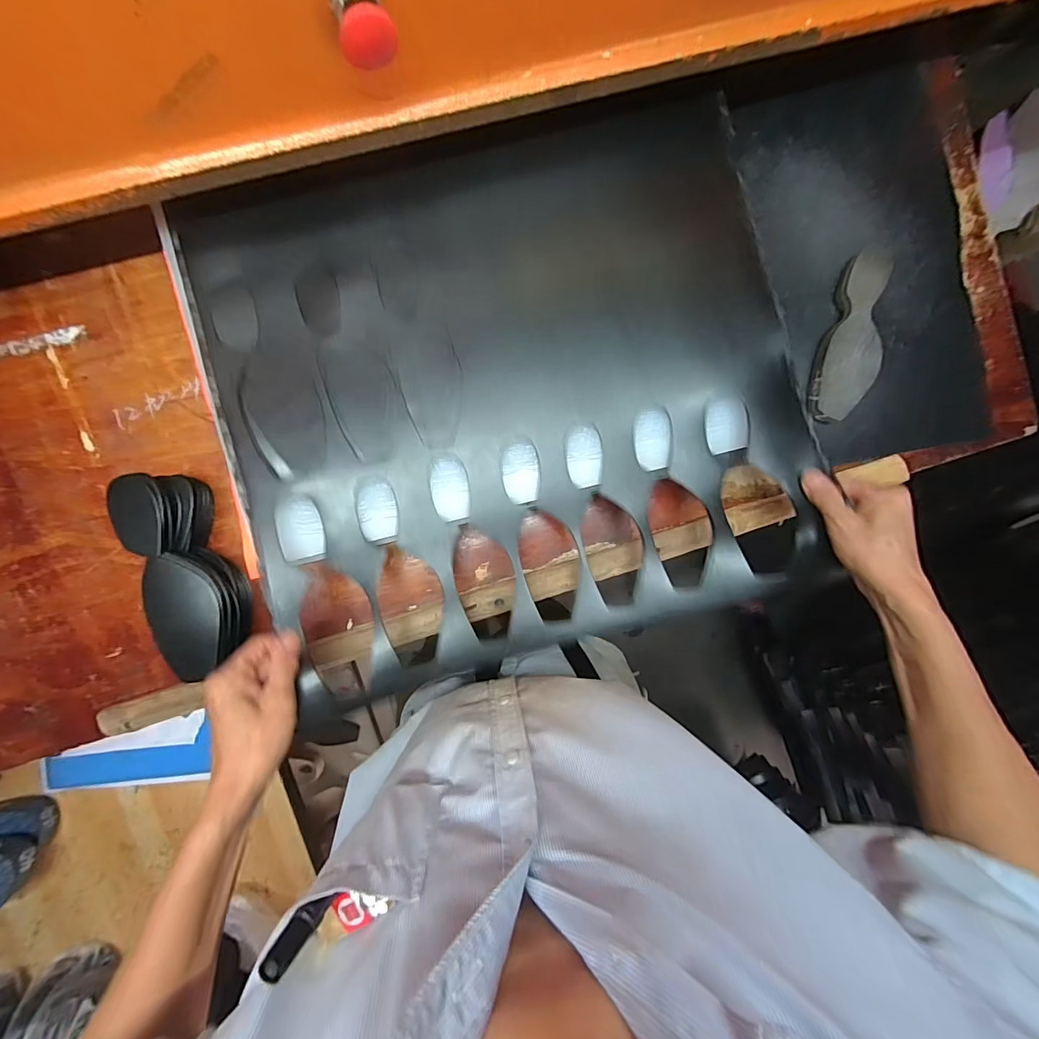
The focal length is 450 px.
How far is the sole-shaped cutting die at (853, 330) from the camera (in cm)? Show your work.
Endpoints: (882, 248), (829, 423)
Physical size ~ 22.2 cm
Size in pixels = sqrt((882 - 829)**2 + (423 - 248)**2) = 183 px
Distance = focal length * physical size / size in pixels = 450 * 22.2 / 183 = 54.6 cm
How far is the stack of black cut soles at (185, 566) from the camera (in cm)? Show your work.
Endpoints: (127, 473), (202, 680)
Physical size ~ 23.0 cm
Size in pixels = sqrt((202 - 127)**2 + (680 - 473)**2) = 220 px
Distance = focal length * physical size / size in pixels = 450 * 23.0 / 220 = 47.0 cm
